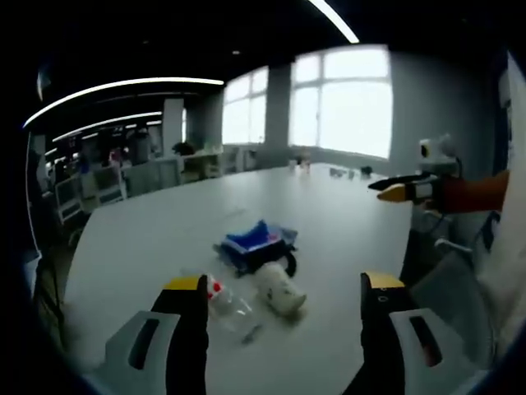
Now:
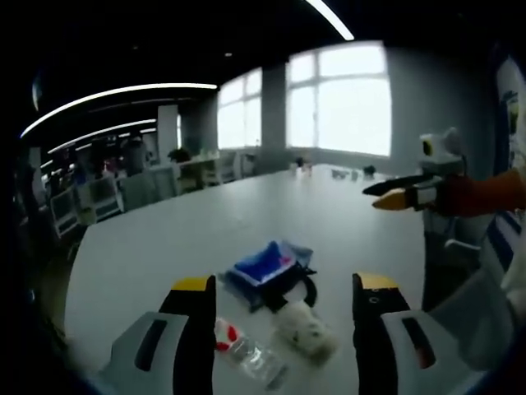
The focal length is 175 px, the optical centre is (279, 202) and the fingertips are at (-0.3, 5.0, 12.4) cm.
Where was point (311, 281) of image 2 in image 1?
[293, 256]
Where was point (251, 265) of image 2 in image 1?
[240, 236]
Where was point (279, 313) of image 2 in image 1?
[258, 273]
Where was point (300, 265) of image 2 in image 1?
[285, 243]
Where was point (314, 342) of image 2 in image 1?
[285, 300]
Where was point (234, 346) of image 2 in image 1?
[218, 295]
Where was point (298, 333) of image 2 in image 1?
[272, 291]
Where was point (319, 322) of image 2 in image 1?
[291, 284]
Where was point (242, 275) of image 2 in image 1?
[232, 243]
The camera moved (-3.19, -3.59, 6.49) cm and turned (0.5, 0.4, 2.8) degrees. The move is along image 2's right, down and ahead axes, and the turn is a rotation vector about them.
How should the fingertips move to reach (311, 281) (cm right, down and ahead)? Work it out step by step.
Match in image 1: (293, 256)
Lens distortion: too large to triangulate
Depth by eye ≈ 33.8 cm
Right of the camera ≈ 6.7 cm
Down from the camera ≈ 16.4 cm
Offset = (right, down, depth) − fingertips = (6.7, 16.4, 33.8) − (-0.3, 5.0, 12.4) = (7.0, 11.4, 21.4) cm
Between the fingers? no
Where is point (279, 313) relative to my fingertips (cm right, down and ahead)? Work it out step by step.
Match in image 1: (258, 273)
Lens distortion: too large to triangulate
Depth by eye ≈ 21.5 cm
Right of the camera ≈ 0.0 cm
Down from the camera ≈ 16.0 cm
Offset = (right, down, depth) − fingertips = (0.0, 16.0, 21.5) − (-0.3, 5.0, 12.4) = (0.3, 11.0, 9.1) cm
Between the fingers? no
